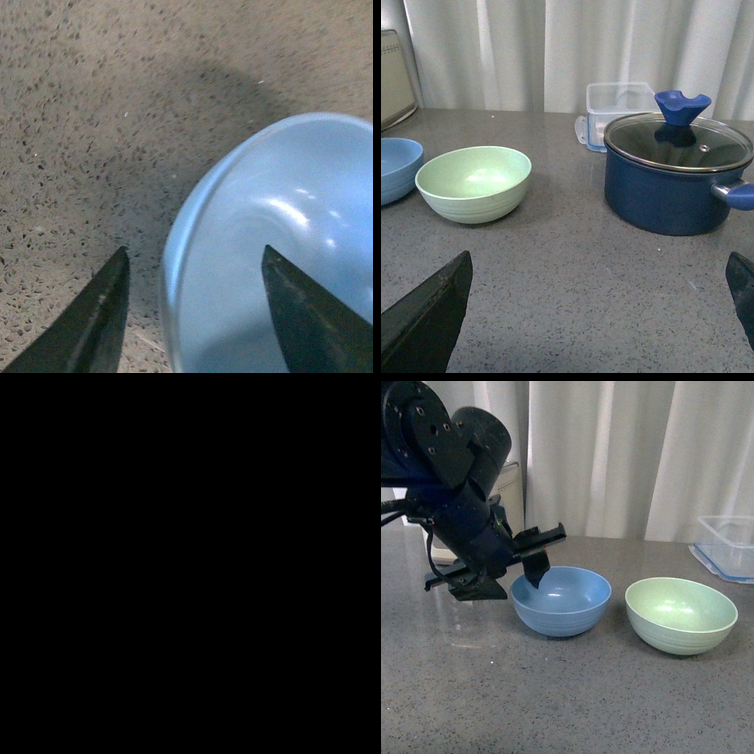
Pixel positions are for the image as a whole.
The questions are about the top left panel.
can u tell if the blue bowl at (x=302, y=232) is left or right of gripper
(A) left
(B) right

(B)

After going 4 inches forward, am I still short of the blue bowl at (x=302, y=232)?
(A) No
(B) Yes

(A)

